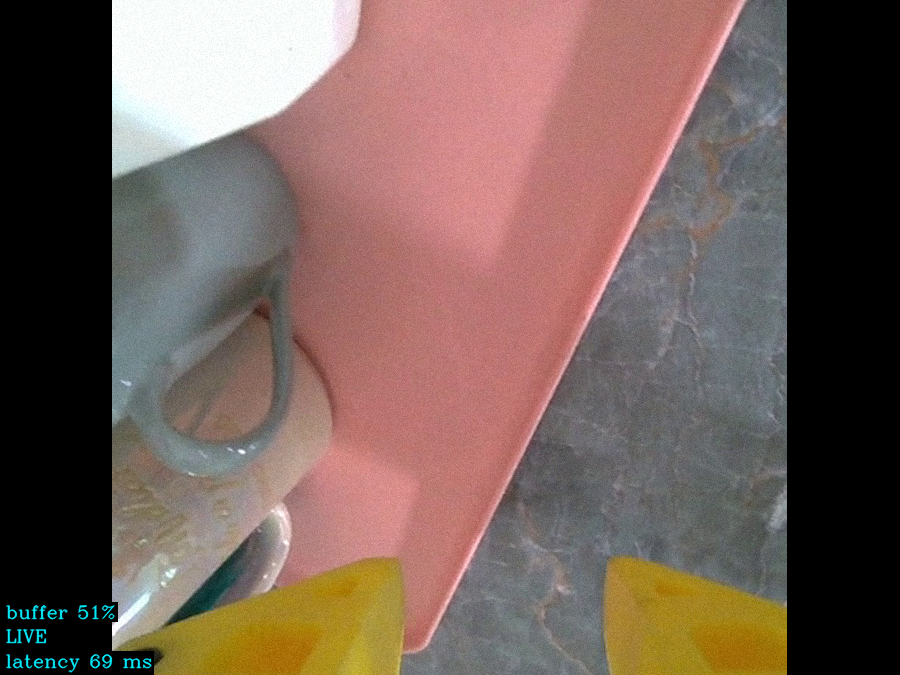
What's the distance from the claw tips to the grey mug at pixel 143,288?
115 mm

